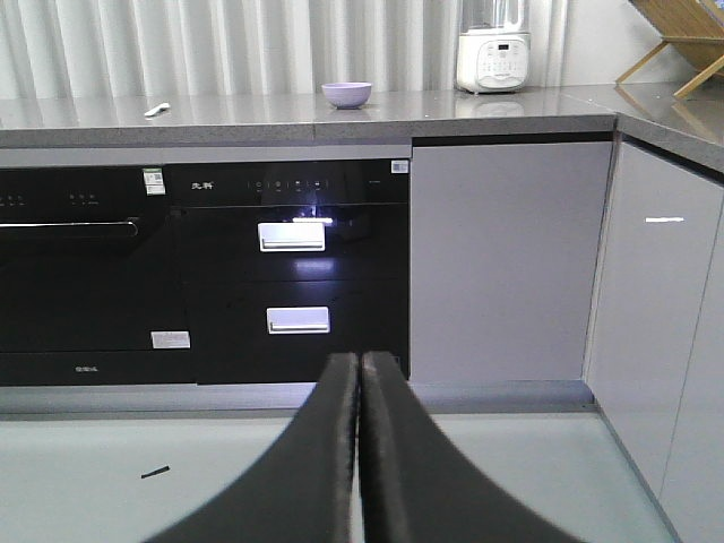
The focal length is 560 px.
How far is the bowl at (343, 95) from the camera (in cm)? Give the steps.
Real span ≈ 11.3 cm
Endpoints: (325, 95), (369, 95)
Span in pixels = 369 - 325 = 44 px
Depth = focal length × real span / span in pixels = 560 × 11.3 / 44 = 143.8 cm
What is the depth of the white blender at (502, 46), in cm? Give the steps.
Real span ≈ 20.1 cm
Endpoints: (458, 46), (528, 46)
Span in pixels = 528 - 458 = 70 px
Depth = focal length × real span / span in pixels = 560 × 20.1 / 70 = 160.8 cm
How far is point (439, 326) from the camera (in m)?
1.477
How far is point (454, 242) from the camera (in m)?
1.383
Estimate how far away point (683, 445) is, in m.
1.006
